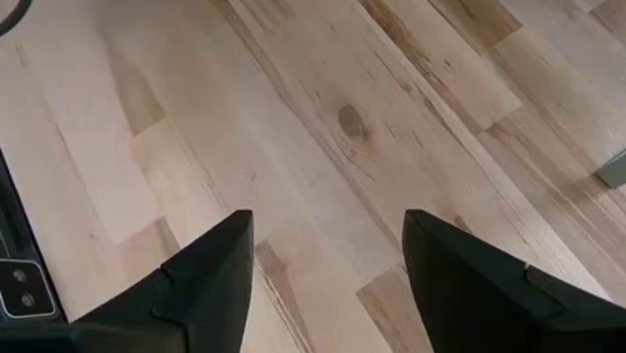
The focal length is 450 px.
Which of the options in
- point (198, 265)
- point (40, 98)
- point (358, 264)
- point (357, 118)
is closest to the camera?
point (198, 265)

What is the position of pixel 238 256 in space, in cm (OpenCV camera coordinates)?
(-1.4, 1.5, 8.5)

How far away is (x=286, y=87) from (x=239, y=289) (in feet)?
0.900

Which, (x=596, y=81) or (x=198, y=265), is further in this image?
(x=596, y=81)

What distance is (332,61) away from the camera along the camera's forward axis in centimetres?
34.8

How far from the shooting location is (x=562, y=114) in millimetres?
320

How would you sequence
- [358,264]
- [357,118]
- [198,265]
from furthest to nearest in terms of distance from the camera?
[357,118]
[358,264]
[198,265]

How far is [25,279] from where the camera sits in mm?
294

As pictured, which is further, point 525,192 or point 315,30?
point 315,30

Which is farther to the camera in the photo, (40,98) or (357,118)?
(40,98)

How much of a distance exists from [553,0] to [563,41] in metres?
0.037

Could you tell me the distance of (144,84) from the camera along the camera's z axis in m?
0.359

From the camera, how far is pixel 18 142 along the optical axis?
1.168 feet

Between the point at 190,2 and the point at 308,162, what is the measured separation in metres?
0.183

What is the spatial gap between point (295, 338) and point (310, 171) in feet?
0.375

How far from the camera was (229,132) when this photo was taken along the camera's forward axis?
34.0cm

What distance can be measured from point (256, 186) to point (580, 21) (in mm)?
274

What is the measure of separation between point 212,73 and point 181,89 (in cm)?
2.8

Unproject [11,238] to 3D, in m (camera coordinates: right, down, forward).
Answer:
(-0.229, 0.047, 0.327)

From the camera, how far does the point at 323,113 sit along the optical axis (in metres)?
0.337

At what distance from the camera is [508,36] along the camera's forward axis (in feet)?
1.113

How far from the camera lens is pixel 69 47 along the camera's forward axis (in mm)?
376

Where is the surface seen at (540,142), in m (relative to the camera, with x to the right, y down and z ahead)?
(0.159, -0.024, 0.316)
